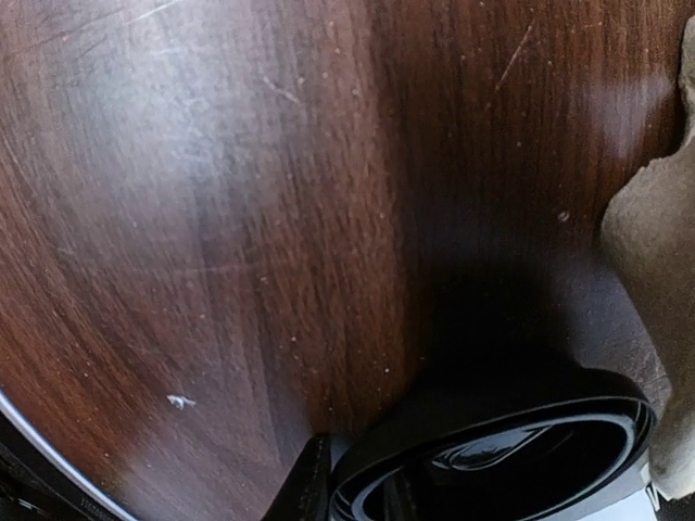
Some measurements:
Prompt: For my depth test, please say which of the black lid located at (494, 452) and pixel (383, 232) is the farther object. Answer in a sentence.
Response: Between the black lid located at (494, 452) and pixel (383, 232), the one lying at greater depth is the black lid located at (494, 452).

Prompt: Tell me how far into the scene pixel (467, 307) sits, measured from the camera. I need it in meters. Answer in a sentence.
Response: Seen from the camera, pixel (467, 307) lies at a depth of 0.073m.

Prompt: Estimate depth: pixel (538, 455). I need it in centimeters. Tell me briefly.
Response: Pixel (538, 455) has a depth from the camera of 10.0cm.

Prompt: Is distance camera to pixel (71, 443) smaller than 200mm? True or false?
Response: true

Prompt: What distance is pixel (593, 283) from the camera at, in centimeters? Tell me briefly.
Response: Measured from the camera, pixel (593, 283) is 7.4cm away.

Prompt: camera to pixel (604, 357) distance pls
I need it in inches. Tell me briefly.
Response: Pixel (604, 357) is at a depth of 3.5in.

